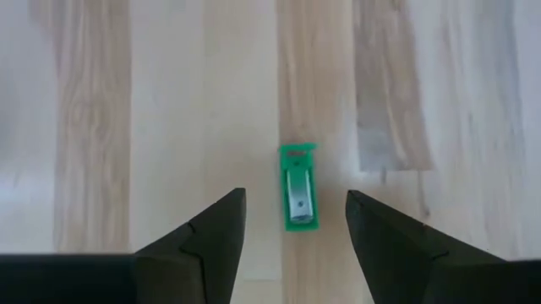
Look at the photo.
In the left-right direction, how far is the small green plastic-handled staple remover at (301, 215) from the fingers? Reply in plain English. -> It comes to 0.004 m to the right.
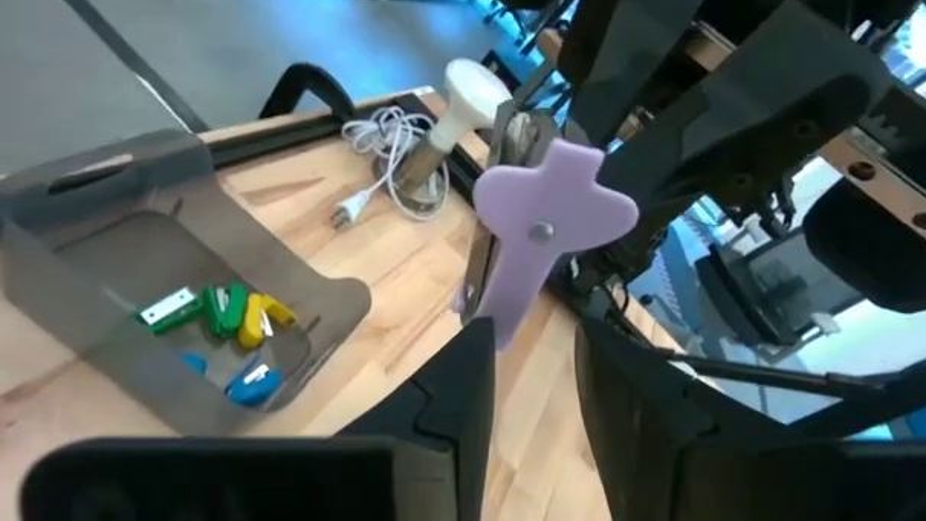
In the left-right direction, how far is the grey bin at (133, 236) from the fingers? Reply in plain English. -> It comes to 0.283 m to the left.
